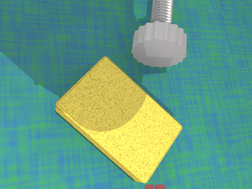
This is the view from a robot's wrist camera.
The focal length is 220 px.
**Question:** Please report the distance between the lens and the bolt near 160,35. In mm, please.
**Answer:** Looks like 177mm.

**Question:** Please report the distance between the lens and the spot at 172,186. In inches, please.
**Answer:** It's about 7.5in away.

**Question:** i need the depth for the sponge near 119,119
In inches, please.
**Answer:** It's about 6.6in away.

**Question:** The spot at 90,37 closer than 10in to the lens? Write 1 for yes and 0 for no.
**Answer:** 1

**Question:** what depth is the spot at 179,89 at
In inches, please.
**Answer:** Approximately 8.8in.

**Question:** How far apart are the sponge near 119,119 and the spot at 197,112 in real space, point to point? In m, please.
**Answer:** Estimated: 0.095m.

